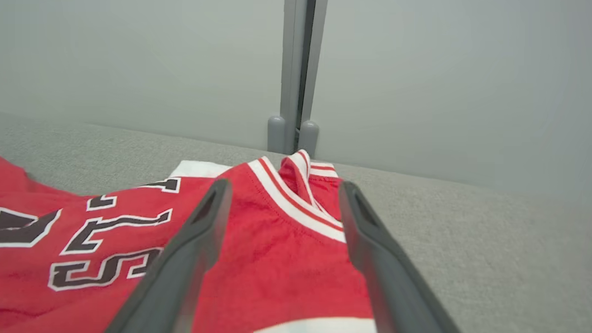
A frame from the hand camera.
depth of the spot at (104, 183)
It's 24.6 centimetres away.

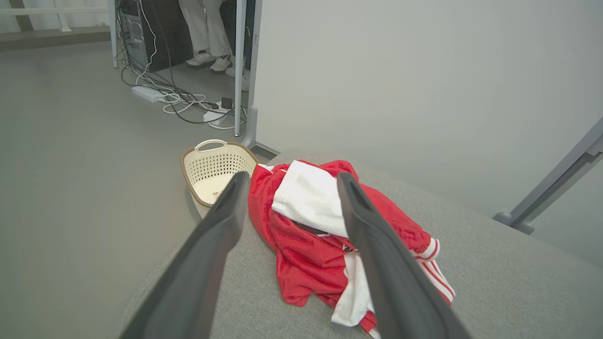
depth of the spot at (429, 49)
It's 60.1 centimetres away.

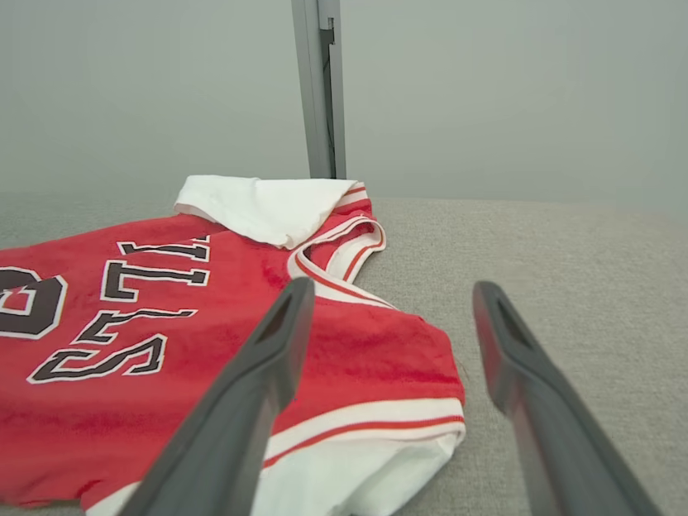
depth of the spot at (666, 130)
It's 56.6 centimetres away.

